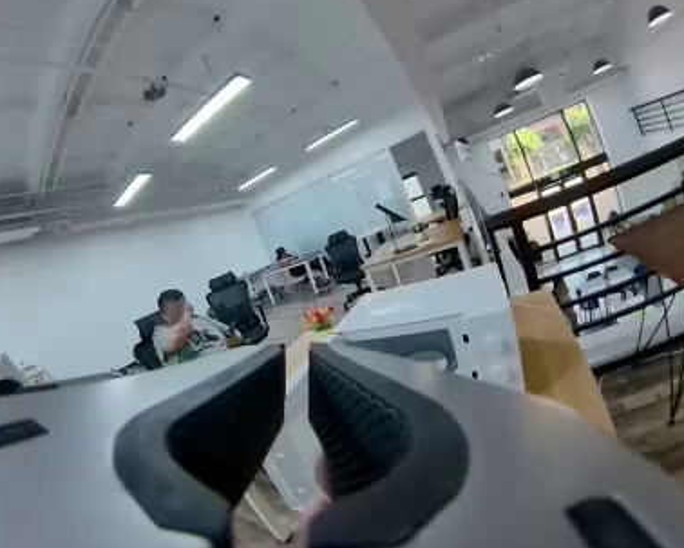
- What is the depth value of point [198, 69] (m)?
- Approximately 2.26 m.
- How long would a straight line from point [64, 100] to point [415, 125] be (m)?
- Approximately 5.41 m.
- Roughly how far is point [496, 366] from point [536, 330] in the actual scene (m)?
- Approximately 0.33 m.
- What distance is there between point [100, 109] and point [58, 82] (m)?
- Approximately 0.81 m.
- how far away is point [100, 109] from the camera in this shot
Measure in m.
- Approximately 2.01 m.
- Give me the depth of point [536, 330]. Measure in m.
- Approximately 0.77 m.
